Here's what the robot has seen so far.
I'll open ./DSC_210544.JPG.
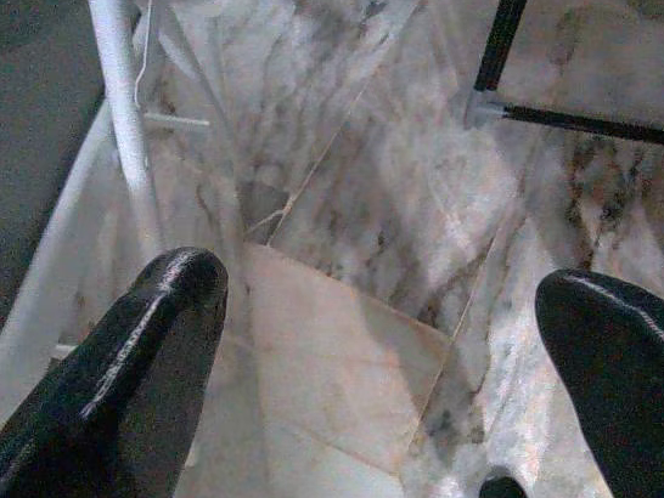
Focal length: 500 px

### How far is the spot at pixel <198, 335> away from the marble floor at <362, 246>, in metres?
0.664

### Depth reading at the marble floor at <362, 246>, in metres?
0.747

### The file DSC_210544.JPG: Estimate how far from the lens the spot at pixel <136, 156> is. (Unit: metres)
0.356

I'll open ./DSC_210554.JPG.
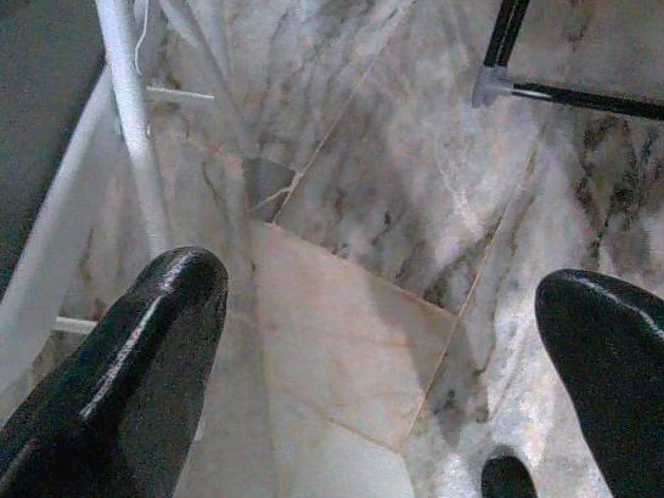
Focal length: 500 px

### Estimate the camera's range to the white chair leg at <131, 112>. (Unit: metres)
0.341

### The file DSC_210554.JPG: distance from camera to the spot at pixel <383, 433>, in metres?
0.640

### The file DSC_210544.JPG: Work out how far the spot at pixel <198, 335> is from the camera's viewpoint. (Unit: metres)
0.088

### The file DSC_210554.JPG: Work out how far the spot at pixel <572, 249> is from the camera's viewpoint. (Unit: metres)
0.724

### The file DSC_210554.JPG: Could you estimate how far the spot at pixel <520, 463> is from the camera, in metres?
0.620

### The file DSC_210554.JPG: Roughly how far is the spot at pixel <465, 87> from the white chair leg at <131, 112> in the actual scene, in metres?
0.624

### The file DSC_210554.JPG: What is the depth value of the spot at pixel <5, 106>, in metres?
0.326

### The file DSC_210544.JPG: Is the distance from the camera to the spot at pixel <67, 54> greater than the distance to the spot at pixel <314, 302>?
nope

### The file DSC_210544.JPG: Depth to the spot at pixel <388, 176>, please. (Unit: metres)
0.791

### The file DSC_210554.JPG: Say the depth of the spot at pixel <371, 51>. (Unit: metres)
0.844

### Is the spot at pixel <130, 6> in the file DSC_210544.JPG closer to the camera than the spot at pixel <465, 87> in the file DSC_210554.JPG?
yep

